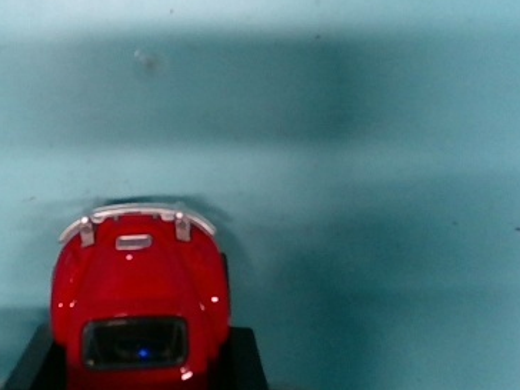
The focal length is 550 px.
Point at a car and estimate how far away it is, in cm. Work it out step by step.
Position in the image: (142, 277)
Edge pixels: (65, 350), (219, 350)
Apparent size = 219 - 65 = 154 px
Physical size ~ 3.7 cm
Distance from the camera = focal length * physical size / apparent size = 550 * 3.7 / 154 = 13.2 cm
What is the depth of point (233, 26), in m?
0.14
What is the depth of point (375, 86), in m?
0.15
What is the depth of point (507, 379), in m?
0.17
